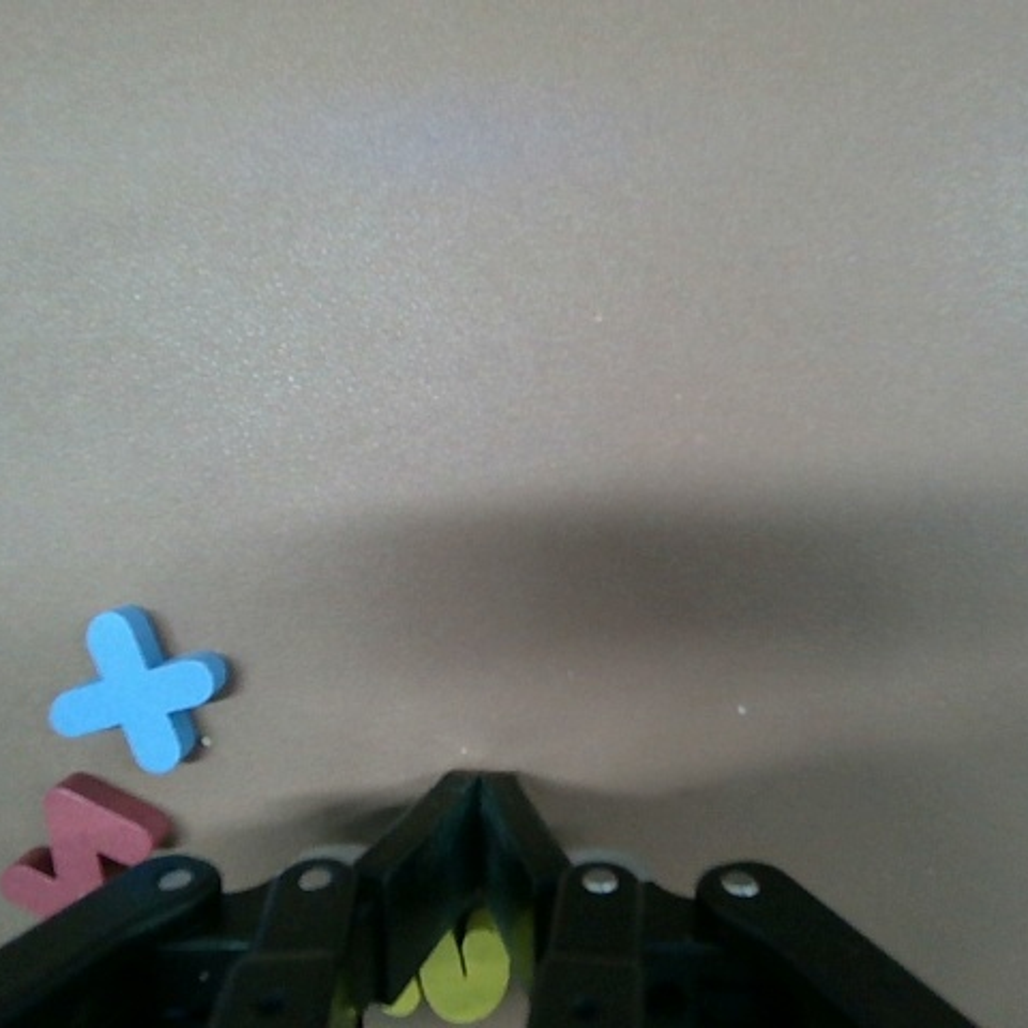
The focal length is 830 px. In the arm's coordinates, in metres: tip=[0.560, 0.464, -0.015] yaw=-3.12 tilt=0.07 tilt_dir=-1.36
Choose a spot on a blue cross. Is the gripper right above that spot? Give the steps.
Blue cross: at (144, 694)
Spot straight below the gripper: (484, 819)
Offset right in the picture ~ -0.058 m
Offset up in the picture ~ 0.029 m
Picture right, in the arm's axes = (cos(yaw), sin(yaw)) = (cos(-3.12), sin(-3.12)) = (-1.000, -0.022)
Picture up, in the arm's axes = (-sin(yaw), cos(yaw)) = (0.022, -1.000)
Move = offset right * picture right + offset up * picture up = -0.058 * (-1.000, -0.022) + 0.029 * (0.022, -1.000) = (0.059, -0.028) m
New position = tip + move = (0.560, 0.464) + (0.059, -0.028) = (0.619, 0.436) m
Distance to move = sqrt(0.059**2 + (-0.028)**2) = 0.065 m
Lined up (within 0.02 m)? 0.065 >= 0.02, so no
